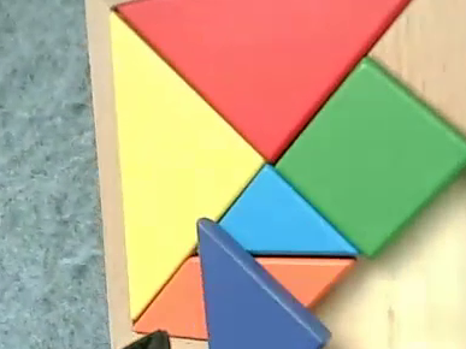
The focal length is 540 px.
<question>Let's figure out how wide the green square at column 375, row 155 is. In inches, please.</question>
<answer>Side to side, the width of the green square at column 375, row 155 is about 1.3 inches.</answer>
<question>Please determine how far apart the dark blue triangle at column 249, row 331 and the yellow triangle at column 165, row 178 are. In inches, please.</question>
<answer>Taking depth into account, the dark blue triangle at column 249, row 331 and the yellow triangle at column 165, row 178 are 2.0 inches apart.</answer>
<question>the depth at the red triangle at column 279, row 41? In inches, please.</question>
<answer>Seen from the camera, the red triangle at column 279, row 41 lies at a depth of 5.5 inches.</answer>
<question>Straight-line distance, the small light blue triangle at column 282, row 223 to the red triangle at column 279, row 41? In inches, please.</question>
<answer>The small light blue triangle at column 282, row 223 and the red triangle at column 279, row 41 are 1.8 inches apart.</answer>
